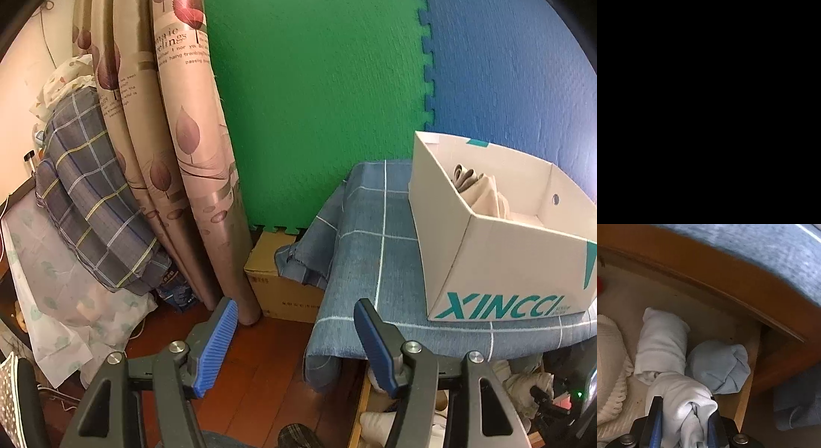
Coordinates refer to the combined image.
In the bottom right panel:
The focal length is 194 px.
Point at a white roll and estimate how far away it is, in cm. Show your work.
Position in the image: (661, 344)
Opposite edges: (637, 345), (686, 351)
Apparent size = √((686 - 637)² + (351 - 345)²) = 49 px
Actual size ≈ 5.7 cm
Distance from the camera = focal length · actual size / apparent size = 194 · 5.7 / 49 = 22.6 cm
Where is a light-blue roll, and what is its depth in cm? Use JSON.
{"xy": [718, 367], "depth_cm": 18.2}
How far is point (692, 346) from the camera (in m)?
0.267
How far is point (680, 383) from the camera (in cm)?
11.8
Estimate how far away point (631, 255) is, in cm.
13.5
